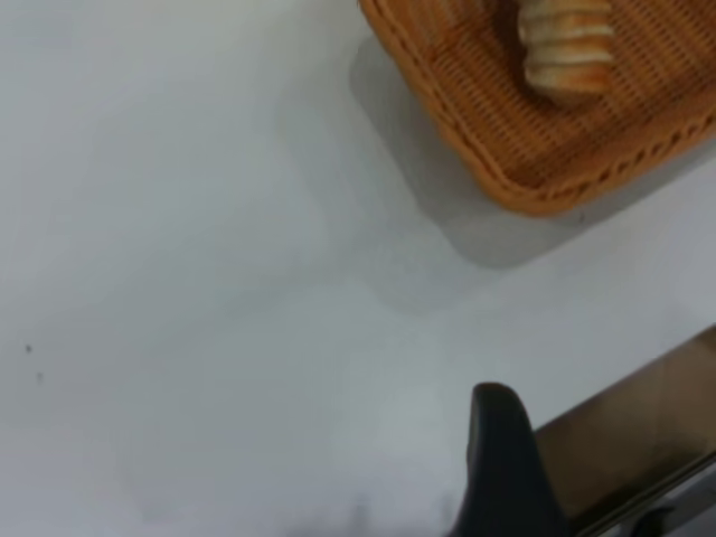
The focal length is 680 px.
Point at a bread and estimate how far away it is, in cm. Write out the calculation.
Location: (565, 34)
Endpoints: (527, 53), (611, 53)
Span in the image = 611 - 527 = 84 px
Real span ≈ 5.2 cm
Distance from the camera = focal length × real span / span in the image = 680 × 5.2 / 84 = 42.1 cm
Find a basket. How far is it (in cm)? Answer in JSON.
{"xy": [543, 159], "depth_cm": 46.5}
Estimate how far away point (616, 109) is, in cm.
47.2
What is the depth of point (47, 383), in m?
0.43
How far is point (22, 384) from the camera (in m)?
0.43
